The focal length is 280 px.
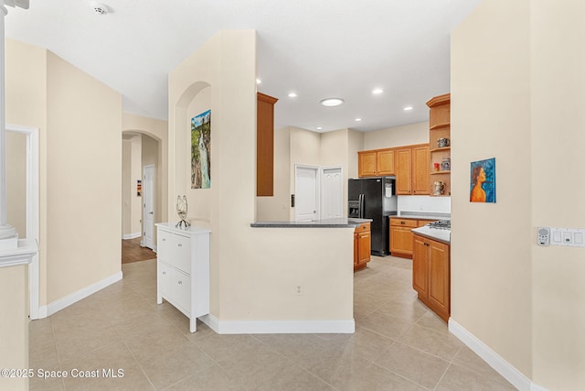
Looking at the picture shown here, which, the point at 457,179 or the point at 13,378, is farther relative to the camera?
the point at 457,179

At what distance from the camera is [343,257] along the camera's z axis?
8.91ft

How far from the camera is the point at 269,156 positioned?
3.25 metres

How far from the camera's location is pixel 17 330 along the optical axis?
1469 mm

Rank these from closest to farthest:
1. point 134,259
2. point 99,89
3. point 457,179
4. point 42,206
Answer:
point 457,179, point 42,206, point 99,89, point 134,259

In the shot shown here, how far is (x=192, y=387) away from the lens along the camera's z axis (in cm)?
192

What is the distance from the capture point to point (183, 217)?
126 inches

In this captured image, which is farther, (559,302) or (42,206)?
(42,206)

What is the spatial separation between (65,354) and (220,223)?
1.64 metres

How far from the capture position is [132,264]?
527cm

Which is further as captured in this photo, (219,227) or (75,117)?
(75,117)

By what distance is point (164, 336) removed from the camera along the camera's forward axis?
2.62m

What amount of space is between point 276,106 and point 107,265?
368 centimetres

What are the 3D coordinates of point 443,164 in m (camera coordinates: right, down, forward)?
(2.14, -0.44, 3.93)

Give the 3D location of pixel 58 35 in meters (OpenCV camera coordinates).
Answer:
(-2.33, -1.60, 2.77)

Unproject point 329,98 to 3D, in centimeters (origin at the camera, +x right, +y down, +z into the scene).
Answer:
(60, -158, 452)

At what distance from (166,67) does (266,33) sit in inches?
58.9

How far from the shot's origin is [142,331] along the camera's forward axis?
2725mm

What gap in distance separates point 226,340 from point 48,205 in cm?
257

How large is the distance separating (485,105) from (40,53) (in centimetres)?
446

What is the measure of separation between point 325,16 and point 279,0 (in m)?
0.45

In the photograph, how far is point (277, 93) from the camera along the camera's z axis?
4.33 meters

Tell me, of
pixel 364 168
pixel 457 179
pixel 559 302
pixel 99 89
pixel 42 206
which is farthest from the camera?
pixel 364 168
